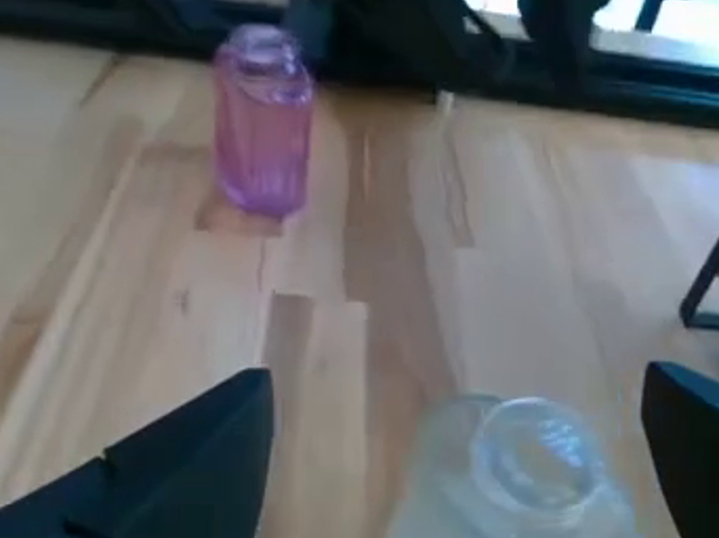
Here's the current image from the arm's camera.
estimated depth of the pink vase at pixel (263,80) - 32.5 cm
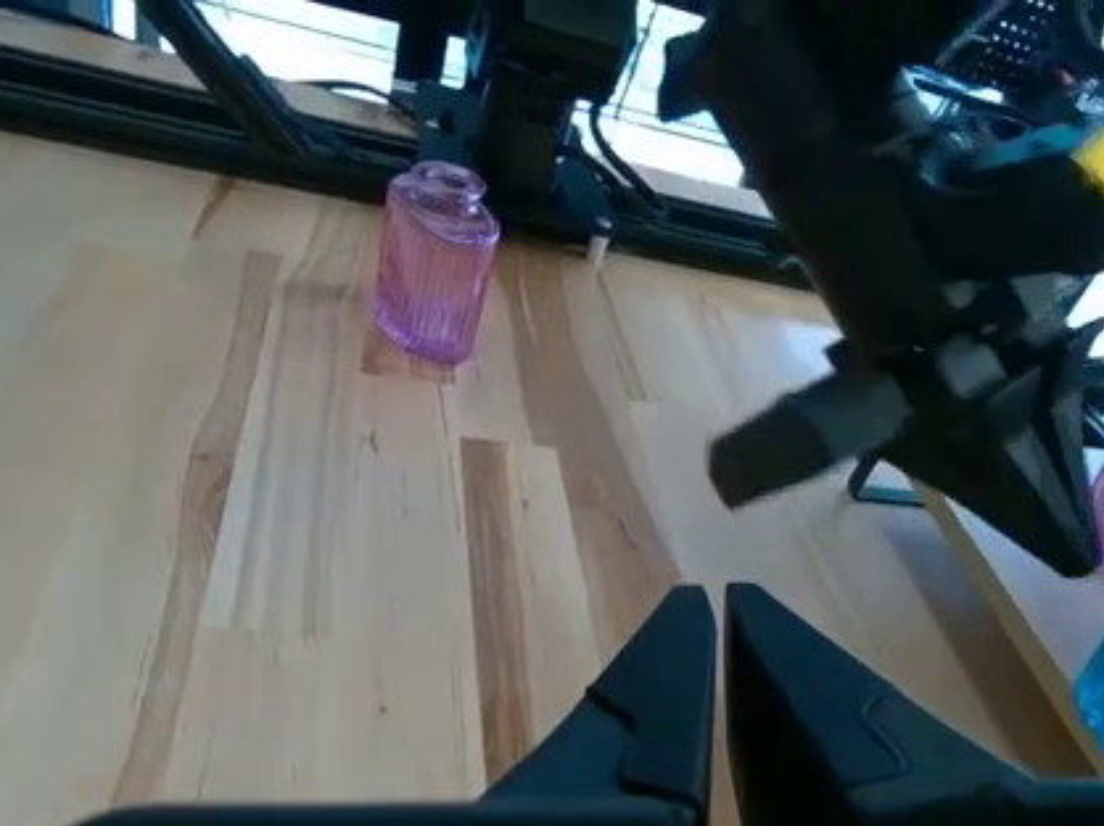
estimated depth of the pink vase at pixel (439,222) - 39.2 cm
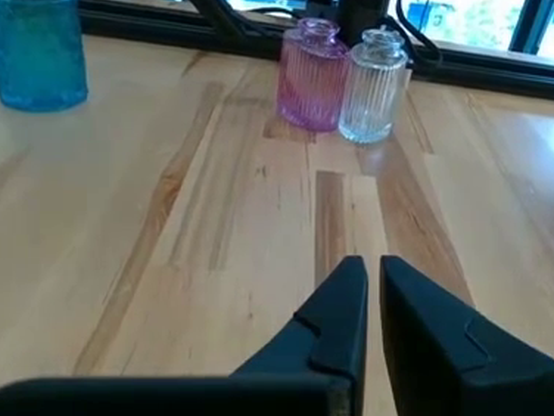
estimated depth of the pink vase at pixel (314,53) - 37.7 cm
